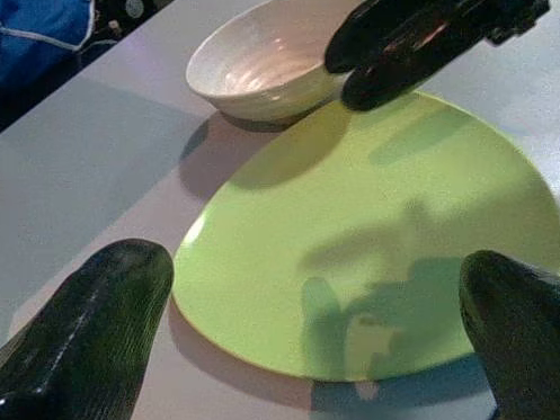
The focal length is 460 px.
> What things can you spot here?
A yellow-green plate, a whitish bowl, a pale table, dark gripper fingers and some blue material in the corner.
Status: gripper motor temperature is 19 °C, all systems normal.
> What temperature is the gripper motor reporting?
The gripper motor is at 19 °C.
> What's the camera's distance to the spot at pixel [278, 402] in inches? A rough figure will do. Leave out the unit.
9
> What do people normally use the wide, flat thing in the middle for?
It is normally used for serving or eating food.
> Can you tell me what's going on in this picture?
Dark gripper fingers hover over a yellow-green plate on a pale table, with a whitish bowl beside it.
